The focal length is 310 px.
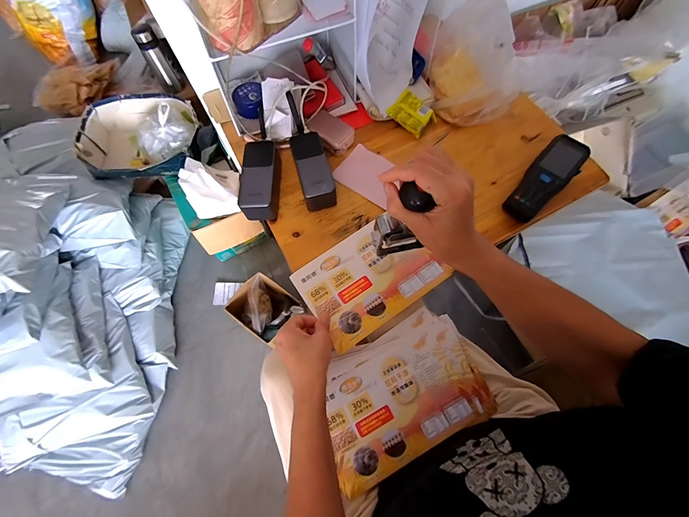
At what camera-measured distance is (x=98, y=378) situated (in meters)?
0.77

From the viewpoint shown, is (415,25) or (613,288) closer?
(415,25)

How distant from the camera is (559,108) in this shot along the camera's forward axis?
0.79 meters

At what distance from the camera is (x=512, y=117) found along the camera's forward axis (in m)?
0.60

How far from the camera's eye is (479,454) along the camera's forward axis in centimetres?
29.7

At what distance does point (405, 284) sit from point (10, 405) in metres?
0.96

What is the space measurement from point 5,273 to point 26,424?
414 millimetres

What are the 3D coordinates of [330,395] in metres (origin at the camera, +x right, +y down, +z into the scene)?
(-0.020, 0.196, 0.441)

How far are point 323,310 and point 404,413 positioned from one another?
7.26 inches

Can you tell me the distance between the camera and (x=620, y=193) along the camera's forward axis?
0.83 meters

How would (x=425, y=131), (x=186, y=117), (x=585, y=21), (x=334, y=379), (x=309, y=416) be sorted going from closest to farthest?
(x=309, y=416) < (x=334, y=379) < (x=425, y=131) < (x=186, y=117) < (x=585, y=21)

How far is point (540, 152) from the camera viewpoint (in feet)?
1.75

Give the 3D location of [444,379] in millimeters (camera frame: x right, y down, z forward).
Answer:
(145, 175, 447)

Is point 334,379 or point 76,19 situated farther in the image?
point 76,19

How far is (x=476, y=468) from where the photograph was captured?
0.891 ft

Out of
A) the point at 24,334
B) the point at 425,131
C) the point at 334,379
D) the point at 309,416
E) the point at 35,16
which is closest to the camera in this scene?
the point at 309,416

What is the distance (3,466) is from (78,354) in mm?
369

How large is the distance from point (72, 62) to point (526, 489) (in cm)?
199.6

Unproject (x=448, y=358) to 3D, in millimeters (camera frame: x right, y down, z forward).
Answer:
(152, 148, 453)

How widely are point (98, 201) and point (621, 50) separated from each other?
1.67 metres

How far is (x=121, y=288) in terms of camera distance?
0.88 m

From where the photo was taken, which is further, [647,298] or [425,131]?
[647,298]

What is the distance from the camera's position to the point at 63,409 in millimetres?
761
